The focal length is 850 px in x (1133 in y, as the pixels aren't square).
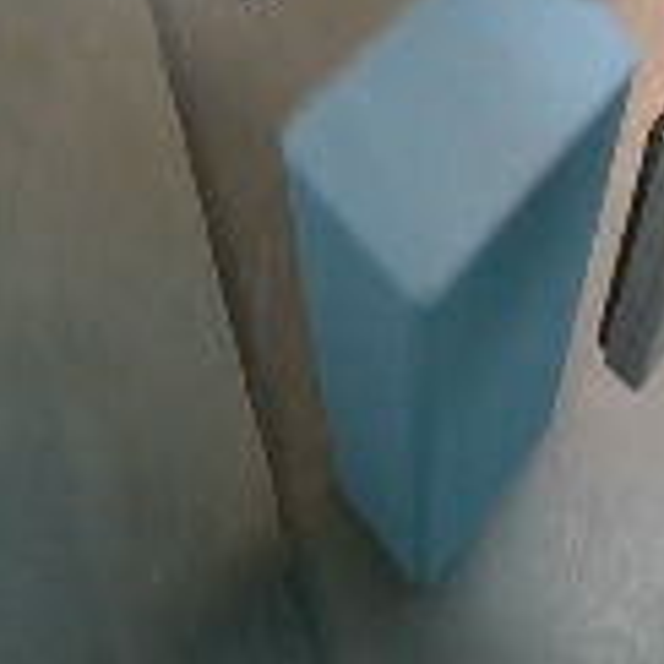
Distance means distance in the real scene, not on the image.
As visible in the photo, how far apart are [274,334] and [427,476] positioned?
0.08m

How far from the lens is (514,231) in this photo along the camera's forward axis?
12.3 centimetres

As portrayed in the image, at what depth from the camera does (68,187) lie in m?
0.20

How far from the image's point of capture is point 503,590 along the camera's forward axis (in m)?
0.20

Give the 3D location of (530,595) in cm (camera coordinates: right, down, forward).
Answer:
(4.7, 4.6, 19.8)

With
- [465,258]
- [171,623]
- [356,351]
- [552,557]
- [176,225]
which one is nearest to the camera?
[465,258]

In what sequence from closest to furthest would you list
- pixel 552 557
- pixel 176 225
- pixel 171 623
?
pixel 171 623, pixel 552 557, pixel 176 225

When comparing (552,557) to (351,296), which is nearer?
(351,296)

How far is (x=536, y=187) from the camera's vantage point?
12.1 centimetres

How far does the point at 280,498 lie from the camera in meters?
0.21

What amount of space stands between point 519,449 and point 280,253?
80mm

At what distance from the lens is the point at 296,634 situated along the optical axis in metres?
0.19

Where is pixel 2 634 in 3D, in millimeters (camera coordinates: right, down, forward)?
(-55, 38, 147)

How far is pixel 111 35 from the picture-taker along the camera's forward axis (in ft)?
0.79

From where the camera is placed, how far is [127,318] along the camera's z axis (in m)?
0.20

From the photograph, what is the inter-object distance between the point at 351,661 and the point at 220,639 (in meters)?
0.04

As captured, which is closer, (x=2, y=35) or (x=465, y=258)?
(x=465, y=258)

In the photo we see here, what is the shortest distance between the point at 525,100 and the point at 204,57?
16.4 cm

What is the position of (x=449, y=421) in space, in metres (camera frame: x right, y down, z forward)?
(0.020, 0.012, 0.146)

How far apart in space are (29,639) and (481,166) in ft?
0.32

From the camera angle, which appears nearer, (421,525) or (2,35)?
(421,525)

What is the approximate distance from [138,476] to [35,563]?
2.7cm

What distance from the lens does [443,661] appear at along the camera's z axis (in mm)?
194
